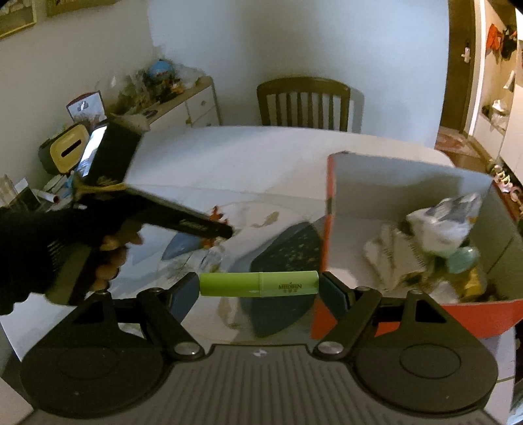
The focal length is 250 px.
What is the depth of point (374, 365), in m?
0.046
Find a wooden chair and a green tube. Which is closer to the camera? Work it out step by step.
Wooden chair: at (305, 85), depth ≈ 103.5 cm
Green tube: at (259, 283), depth ≈ 14.4 cm
Compare the depths: 14.4 < 103.5
Closer to the camera: green tube
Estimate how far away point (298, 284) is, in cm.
14.4
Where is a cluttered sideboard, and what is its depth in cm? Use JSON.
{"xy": [183, 101], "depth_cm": 101.1}
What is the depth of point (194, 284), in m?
0.117
